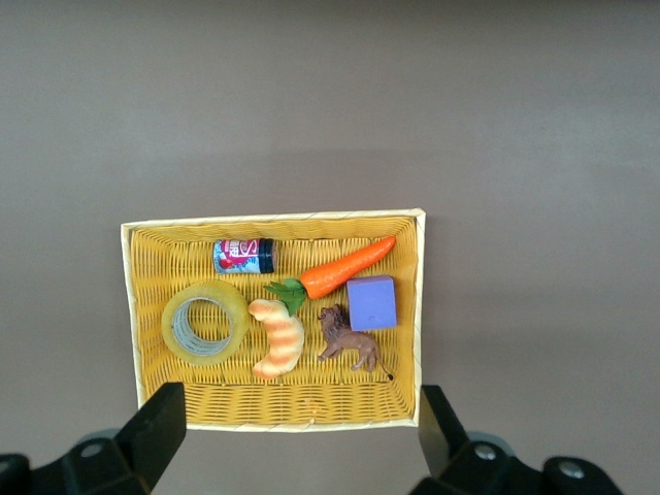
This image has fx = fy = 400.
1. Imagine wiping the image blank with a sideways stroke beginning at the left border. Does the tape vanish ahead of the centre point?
yes
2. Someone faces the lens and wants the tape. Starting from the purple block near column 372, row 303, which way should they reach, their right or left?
right
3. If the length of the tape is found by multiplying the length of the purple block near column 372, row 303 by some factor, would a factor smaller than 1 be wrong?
yes
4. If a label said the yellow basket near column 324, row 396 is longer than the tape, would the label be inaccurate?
no
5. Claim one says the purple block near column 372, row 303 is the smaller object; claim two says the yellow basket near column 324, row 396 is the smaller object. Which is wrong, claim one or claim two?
claim two
